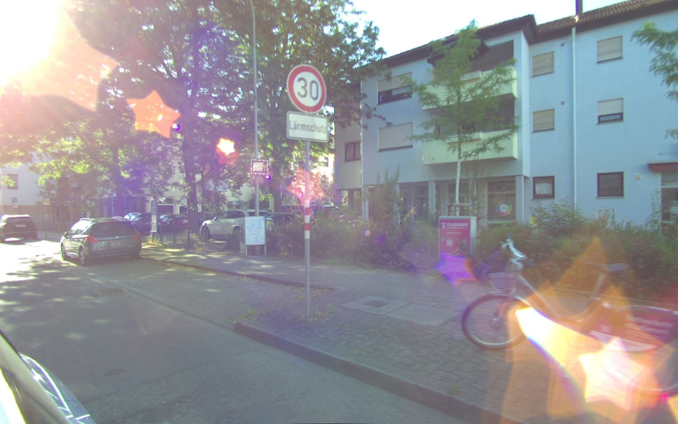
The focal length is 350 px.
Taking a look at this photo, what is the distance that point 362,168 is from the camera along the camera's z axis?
70.4ft

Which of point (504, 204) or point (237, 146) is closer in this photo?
point (237, 146)

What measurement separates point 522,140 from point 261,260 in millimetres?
13336

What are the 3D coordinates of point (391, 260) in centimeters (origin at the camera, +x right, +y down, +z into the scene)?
(135, 115, 831)

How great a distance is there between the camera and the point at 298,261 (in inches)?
357

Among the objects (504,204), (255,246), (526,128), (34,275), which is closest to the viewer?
(34,275)

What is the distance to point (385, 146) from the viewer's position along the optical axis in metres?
20.5

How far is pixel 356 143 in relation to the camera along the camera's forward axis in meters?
24.7

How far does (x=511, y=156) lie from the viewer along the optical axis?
16519 mm

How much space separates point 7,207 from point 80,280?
1630 inches

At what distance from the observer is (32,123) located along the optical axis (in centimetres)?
1107

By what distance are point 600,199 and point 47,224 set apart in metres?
49.6

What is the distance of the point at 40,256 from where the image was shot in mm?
13952

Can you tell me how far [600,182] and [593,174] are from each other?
0.45 m

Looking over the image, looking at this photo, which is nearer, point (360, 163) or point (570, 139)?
point (570, 139)

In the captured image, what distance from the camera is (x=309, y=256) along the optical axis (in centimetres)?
974

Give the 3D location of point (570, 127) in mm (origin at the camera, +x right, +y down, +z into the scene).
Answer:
(11305, -3860, 16816)

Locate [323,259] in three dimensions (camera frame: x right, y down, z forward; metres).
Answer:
(-0.27, 1.24, 9.33)

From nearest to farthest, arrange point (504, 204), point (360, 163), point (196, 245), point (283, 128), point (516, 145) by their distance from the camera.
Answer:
point (283, 128), point (196, 245), point (516, 145), point (504, 204), point (360, 163)

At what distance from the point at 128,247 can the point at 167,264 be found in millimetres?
2528

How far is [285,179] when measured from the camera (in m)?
16.5

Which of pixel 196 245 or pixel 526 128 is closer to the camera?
pixel 196 245

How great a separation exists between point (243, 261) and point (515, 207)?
1491 centimetres
